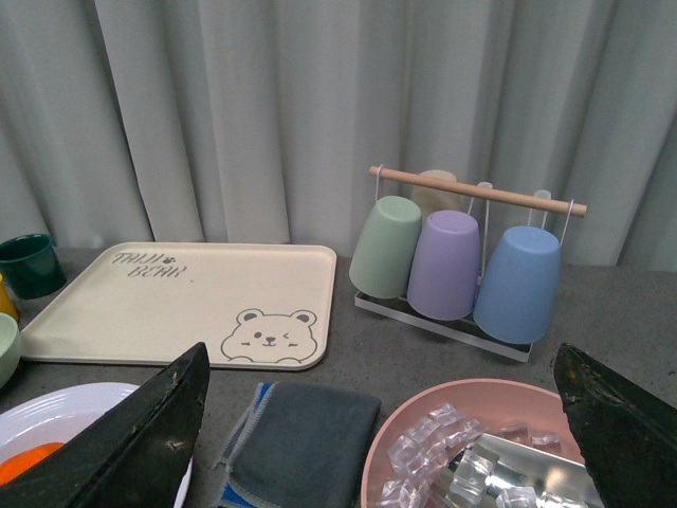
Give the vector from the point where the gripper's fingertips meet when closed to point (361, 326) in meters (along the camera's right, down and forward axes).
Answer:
(0.021, 0.064, 0.442)

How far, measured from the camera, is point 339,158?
23.96 inches

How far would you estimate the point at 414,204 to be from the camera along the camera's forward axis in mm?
478

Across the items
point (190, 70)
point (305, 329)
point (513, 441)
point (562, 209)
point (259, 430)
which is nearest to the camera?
point (513, 441)

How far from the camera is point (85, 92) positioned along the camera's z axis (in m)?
0.569

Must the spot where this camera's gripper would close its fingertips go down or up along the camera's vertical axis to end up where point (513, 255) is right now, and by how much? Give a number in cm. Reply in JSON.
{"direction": "up", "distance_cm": 2.6}

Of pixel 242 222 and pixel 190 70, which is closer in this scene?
pixel 190 70

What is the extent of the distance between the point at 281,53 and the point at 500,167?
0.364m

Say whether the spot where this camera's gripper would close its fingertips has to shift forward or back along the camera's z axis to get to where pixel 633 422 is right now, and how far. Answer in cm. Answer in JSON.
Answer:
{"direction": "back", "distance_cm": 2.4}

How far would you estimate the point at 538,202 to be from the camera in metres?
0.457

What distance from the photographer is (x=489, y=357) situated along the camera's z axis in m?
0.493

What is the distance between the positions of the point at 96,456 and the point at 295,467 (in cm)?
32.5

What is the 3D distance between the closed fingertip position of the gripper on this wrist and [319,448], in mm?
304

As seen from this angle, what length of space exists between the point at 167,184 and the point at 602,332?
637mm

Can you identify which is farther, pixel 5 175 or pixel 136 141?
pixel 5 175

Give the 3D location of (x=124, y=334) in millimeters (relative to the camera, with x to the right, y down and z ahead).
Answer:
(-272, 96, 531)

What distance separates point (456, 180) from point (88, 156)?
0.534 m

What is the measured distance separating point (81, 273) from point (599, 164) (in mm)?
793

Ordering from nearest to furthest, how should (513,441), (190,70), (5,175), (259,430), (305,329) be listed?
(513,441), (259,430), (305,329), (190,70), (5,175)

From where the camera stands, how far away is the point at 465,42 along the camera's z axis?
524 mm

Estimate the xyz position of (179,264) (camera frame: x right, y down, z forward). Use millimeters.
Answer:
(-255, 8, 671)

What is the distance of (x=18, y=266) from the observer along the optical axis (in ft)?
1.891

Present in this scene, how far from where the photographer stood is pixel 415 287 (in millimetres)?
473

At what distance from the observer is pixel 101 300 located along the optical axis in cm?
59.4

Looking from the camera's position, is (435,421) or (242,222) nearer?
(435,421)

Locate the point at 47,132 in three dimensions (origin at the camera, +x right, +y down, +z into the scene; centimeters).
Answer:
(-43.4, -18.8, 62.0)

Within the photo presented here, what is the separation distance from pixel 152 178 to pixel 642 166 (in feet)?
2.308
